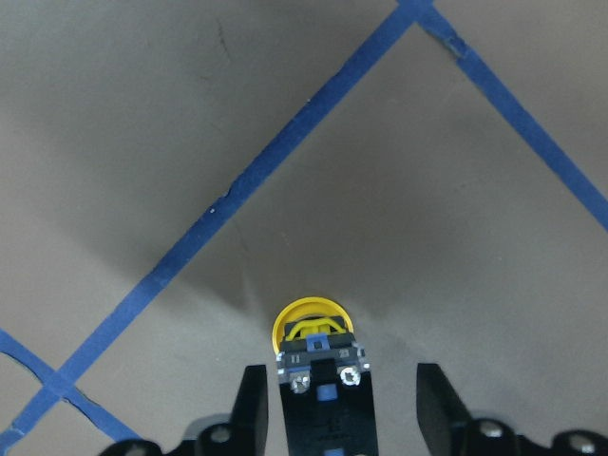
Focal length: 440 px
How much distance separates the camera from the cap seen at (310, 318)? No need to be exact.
The depth is 19cm.
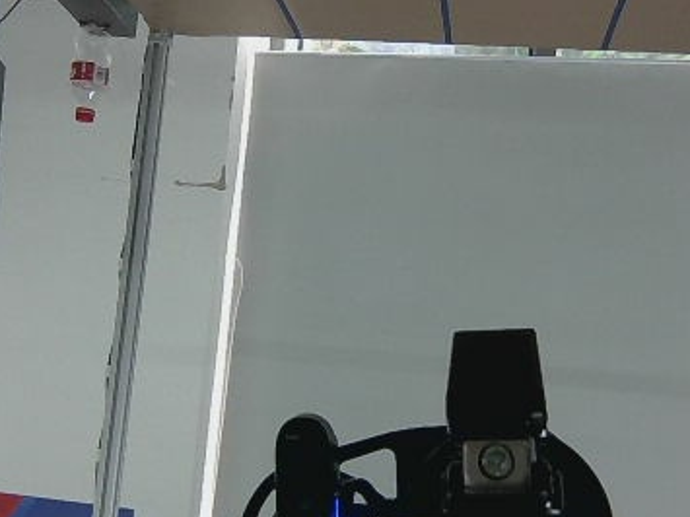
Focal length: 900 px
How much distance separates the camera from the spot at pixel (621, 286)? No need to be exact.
The depth is 244cm.
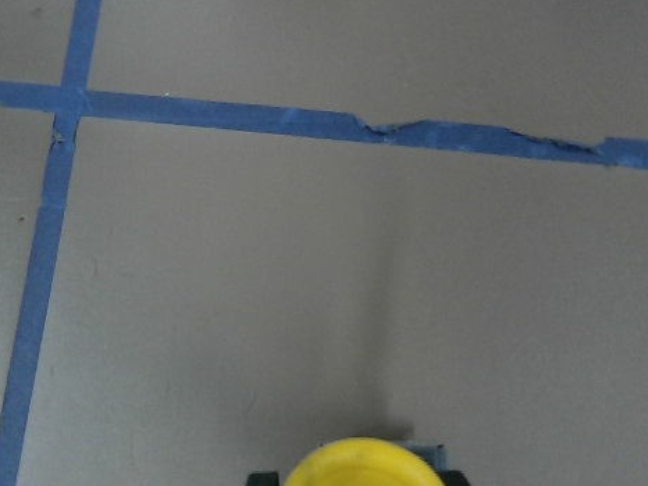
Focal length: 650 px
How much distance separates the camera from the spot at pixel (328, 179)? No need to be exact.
The depth is 22cm.
